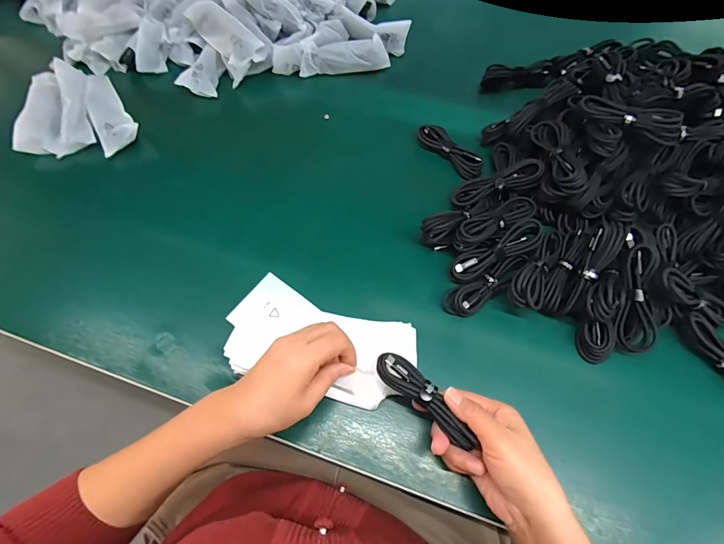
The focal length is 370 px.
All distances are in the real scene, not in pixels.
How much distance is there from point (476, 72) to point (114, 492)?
70.0 centimetres

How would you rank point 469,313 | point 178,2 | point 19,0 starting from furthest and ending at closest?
point 19,0 > point 178,2 > point 469,313

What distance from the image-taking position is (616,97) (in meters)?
0.472

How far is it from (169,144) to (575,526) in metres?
0.683

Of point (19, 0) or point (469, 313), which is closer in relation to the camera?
point (469, 313)

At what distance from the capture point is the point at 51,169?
540mm

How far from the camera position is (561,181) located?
416 millimetres

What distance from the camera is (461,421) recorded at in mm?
312

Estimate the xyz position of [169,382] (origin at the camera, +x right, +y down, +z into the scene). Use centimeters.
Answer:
(-20.8, 11.9, 39.7)

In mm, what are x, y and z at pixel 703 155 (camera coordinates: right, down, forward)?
(407, -138, 439)

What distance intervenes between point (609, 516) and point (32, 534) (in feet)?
1.534

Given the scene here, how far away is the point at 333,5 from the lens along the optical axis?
0.647 metres

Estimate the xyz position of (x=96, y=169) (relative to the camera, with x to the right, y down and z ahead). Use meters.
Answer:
(-0.396, -0.152, 0.549)

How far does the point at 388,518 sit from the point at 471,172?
0.423 meters

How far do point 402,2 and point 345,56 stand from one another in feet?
0.684

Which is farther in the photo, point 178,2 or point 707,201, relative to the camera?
point 178,2

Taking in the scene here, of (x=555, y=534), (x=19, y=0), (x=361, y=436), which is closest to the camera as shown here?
(x=555, y=534)

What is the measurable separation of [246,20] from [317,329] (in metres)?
0.536

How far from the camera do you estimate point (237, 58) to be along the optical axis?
1.859 ft

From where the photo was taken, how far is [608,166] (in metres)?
0.441

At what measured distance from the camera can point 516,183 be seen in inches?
17.85

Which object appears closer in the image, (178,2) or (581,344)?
(581,344)

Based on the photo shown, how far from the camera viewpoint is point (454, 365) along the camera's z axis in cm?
42.5
